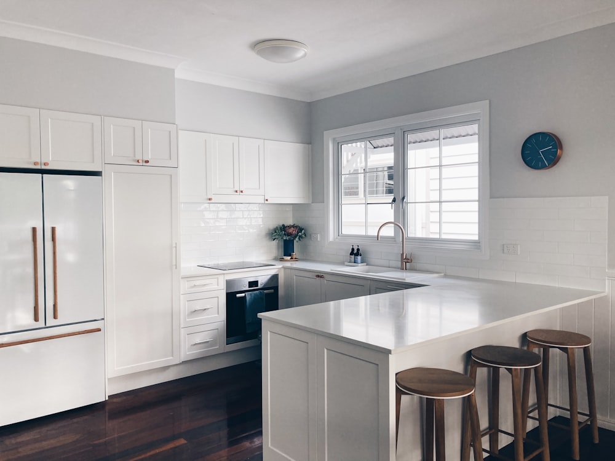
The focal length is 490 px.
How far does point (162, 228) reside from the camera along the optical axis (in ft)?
13.7

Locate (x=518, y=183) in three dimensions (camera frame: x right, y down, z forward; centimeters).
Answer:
(160, -36, 371)

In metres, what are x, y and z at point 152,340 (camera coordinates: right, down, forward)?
(-1.31, 0.93, 4.12)

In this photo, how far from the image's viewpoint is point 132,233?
401 cm

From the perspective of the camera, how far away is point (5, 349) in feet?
11.0

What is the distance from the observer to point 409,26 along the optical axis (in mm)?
3545

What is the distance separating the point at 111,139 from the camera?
388cm

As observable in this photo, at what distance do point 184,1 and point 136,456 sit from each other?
2829mm

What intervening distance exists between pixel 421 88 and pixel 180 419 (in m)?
3.36

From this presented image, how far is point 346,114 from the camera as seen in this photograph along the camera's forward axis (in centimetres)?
511

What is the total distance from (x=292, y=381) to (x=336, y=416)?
333mm

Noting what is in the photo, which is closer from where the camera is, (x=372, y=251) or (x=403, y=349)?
(x=403, y=349)

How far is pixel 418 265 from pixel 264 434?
7.44 feet

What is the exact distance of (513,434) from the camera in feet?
9.11

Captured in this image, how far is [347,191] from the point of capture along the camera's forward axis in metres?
5.28

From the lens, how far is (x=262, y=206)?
217 inches

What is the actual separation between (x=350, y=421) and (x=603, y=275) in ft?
7.00

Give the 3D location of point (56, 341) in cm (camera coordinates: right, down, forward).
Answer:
(-183, 81, 357)

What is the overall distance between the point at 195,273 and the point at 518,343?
106 inches

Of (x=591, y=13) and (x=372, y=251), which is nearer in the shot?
(x=591, y=13)

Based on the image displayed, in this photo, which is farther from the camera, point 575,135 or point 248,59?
point 248,59

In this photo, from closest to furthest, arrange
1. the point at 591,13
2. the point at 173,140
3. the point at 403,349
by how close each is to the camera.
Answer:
the point at 403,349 → the point at 591,13 → the point at 173,140

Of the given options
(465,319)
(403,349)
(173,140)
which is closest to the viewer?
(403,349)
